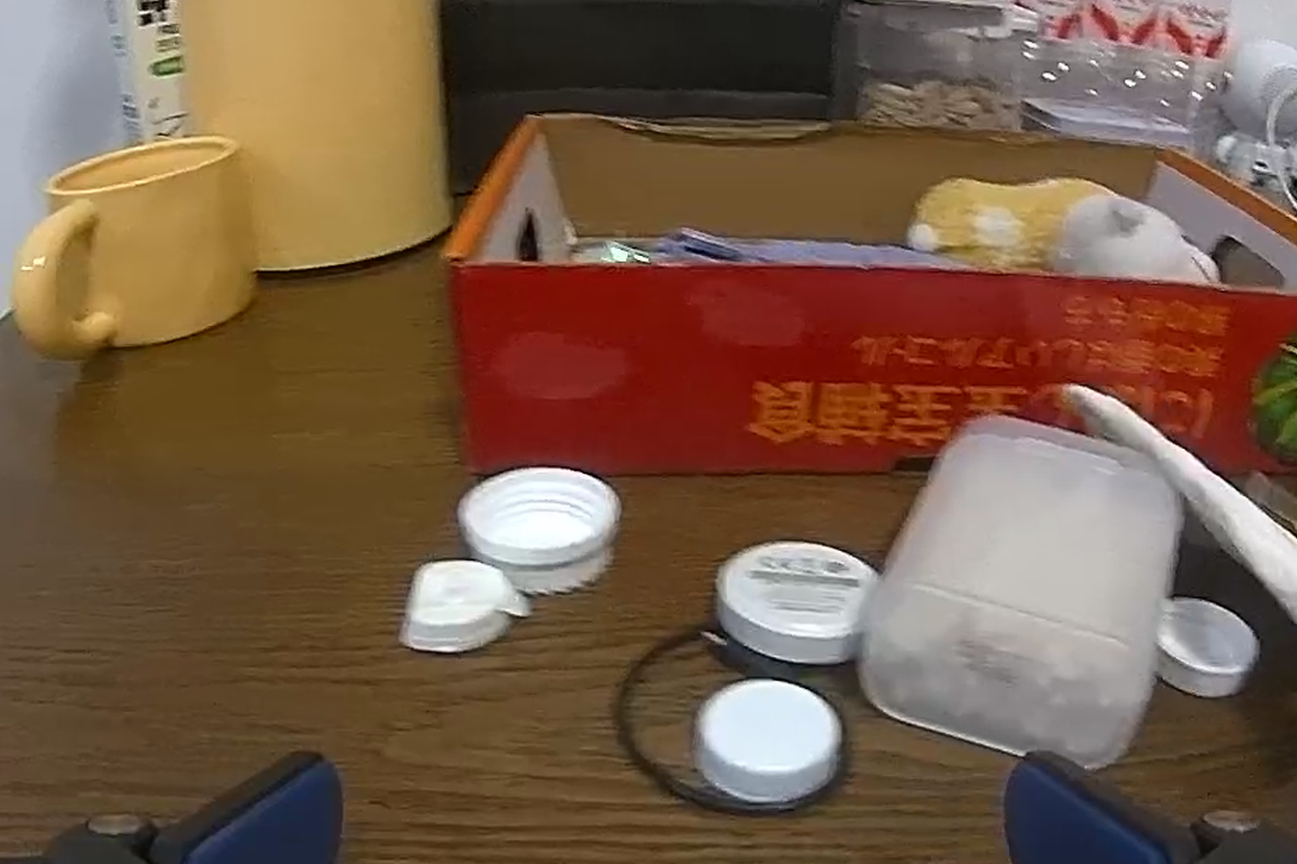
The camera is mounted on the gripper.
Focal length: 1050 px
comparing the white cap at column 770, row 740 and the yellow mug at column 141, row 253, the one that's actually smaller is the white cap.
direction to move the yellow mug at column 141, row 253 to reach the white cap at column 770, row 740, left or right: right
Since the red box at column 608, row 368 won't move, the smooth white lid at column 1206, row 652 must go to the left in the image to meet it.
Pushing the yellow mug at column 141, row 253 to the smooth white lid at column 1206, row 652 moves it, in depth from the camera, closer
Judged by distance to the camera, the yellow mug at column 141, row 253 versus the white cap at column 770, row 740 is farther.
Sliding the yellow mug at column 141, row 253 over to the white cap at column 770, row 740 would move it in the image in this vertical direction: down.
